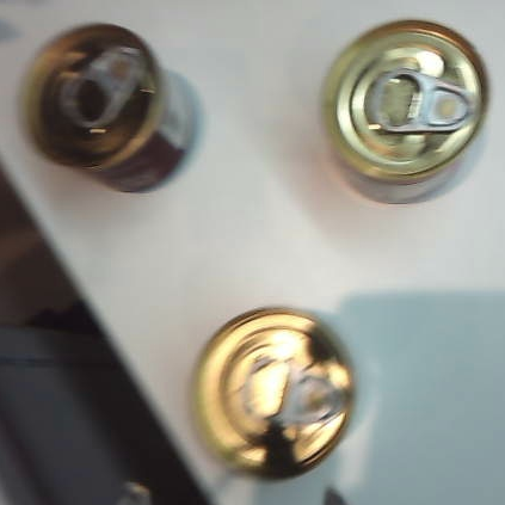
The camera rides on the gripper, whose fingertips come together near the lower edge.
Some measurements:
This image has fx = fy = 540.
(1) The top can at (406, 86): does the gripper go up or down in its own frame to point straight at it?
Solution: up
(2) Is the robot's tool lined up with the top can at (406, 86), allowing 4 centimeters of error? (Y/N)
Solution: N
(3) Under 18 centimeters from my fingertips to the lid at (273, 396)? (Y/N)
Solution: Y
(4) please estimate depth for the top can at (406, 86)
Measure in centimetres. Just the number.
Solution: 18
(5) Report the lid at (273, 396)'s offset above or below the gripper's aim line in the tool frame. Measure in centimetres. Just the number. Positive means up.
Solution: -4
